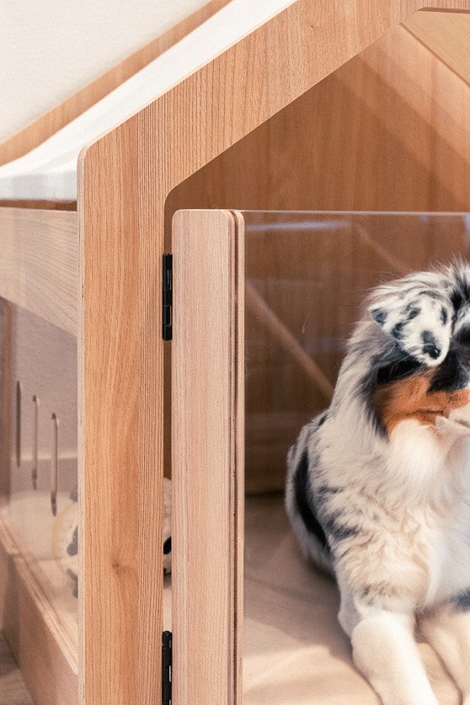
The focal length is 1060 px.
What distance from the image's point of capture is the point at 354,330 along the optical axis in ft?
2.07

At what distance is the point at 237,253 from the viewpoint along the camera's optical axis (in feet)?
2.15

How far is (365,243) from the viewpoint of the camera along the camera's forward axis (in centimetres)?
63

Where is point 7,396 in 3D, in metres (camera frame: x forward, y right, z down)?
(1.10, -0.24, 0.04)

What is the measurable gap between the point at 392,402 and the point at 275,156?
0.59 m

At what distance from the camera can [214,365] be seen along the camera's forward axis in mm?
683

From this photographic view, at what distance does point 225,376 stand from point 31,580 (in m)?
0.41

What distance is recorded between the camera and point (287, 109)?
3.77 ft

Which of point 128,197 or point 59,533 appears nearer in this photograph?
point 128,197

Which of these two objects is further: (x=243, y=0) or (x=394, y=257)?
(x=243, y=0)

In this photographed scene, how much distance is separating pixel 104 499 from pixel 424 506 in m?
0.22

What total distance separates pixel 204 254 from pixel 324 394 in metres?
0.12

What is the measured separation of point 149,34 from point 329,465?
0.84m

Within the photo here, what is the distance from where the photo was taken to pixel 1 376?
113 centimetres

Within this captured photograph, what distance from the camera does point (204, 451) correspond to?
70cm

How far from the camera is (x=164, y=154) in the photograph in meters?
0.70

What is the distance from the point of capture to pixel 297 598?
69 cm

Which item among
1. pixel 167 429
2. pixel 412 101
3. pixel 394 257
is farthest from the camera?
pixel 412 101

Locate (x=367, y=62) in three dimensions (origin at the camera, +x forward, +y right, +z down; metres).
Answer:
(1.14, 0.14, -0.32)

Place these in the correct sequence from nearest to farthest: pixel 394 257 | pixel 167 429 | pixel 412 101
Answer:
pixel 394 257 < pixel 167 429 < pixel 412 101

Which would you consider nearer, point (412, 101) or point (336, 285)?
point (336, 285)

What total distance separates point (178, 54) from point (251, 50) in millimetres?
386

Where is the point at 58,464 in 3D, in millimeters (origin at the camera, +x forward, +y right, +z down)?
(849, -141, 88)
